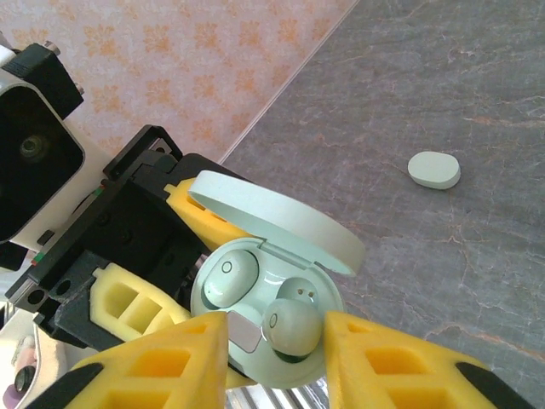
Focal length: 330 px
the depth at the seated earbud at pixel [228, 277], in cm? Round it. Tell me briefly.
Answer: Maybe 11 cm.
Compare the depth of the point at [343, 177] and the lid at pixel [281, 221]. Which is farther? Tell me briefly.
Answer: Looks like the point at [343, 177].
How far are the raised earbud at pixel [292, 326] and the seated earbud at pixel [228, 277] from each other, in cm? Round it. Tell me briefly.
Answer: Straight line: 3 cm.
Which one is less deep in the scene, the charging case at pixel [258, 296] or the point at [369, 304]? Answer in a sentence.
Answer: It's the charging case at pixel [258, 296].
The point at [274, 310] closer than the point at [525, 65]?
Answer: Yes
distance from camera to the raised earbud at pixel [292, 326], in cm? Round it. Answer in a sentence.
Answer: The camera is 9 cm from the raised earbud at pixel [292, 326].
